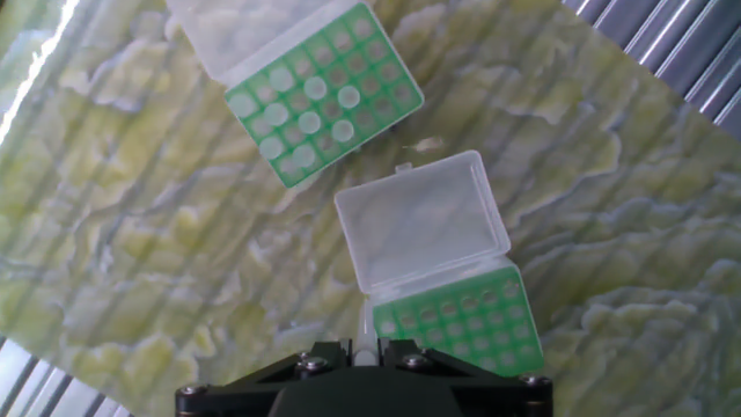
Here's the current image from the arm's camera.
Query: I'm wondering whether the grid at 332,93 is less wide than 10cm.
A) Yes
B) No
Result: A)
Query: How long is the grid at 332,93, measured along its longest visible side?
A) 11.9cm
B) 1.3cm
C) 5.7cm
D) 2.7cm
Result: A)
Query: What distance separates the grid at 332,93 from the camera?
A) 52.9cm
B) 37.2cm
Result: B)
